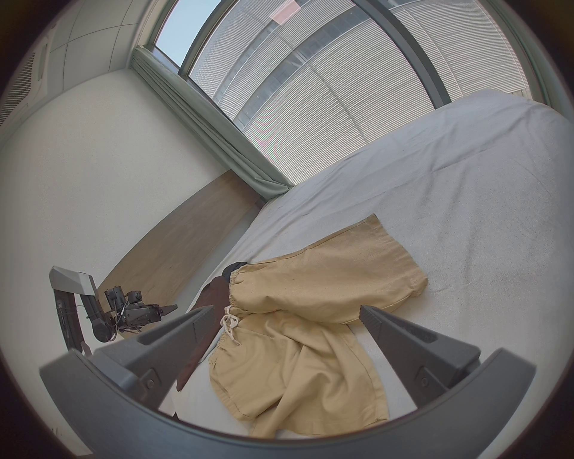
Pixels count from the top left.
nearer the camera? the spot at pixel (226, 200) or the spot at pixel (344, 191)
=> the spot at pixel (344, 191)
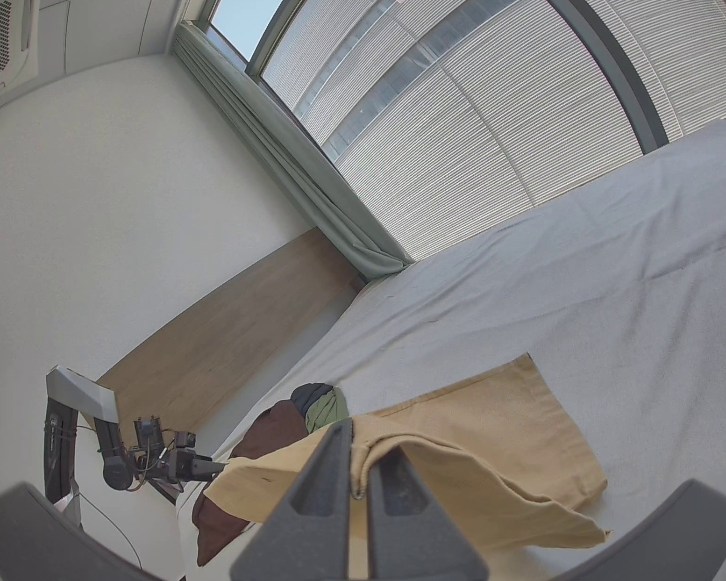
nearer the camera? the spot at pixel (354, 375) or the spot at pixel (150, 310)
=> the spot at pixel (354, 375)
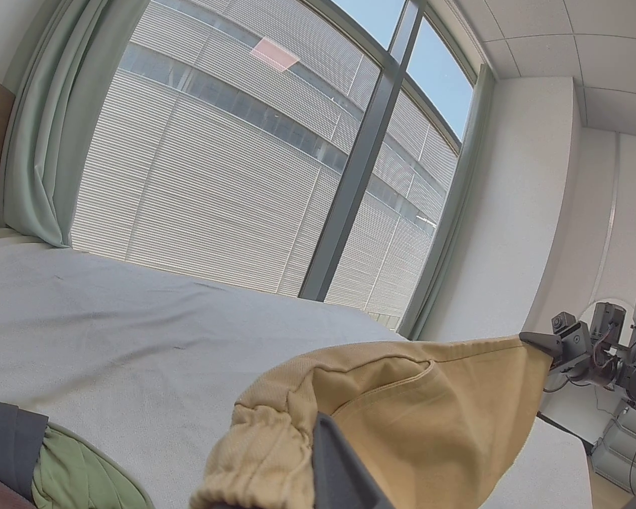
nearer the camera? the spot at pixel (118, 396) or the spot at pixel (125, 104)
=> the spot at pixel (118, 396)
